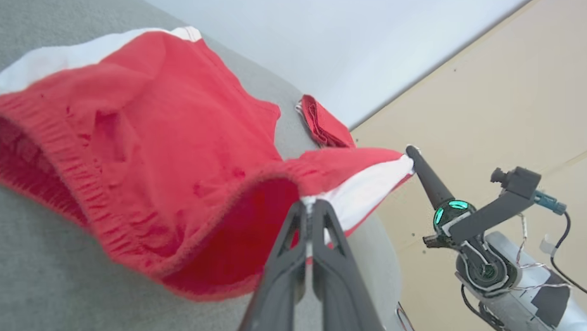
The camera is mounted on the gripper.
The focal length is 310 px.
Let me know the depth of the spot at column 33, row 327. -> ~0.126 m.
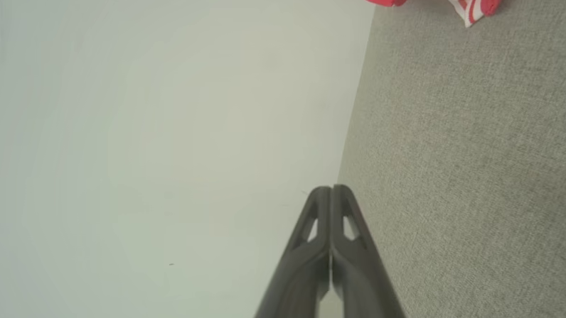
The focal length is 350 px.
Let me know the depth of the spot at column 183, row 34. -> ~0.548 m.
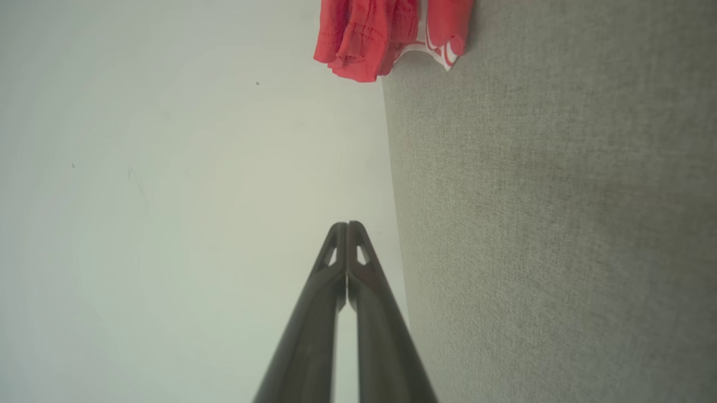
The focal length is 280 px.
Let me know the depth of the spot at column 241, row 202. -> ~0.581 m.
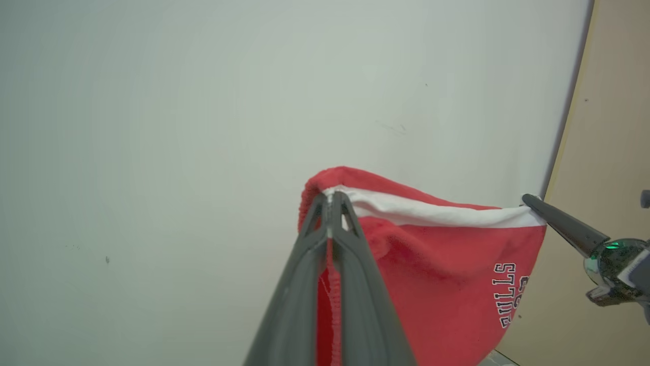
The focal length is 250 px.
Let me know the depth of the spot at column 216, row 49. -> ~0.324 m.
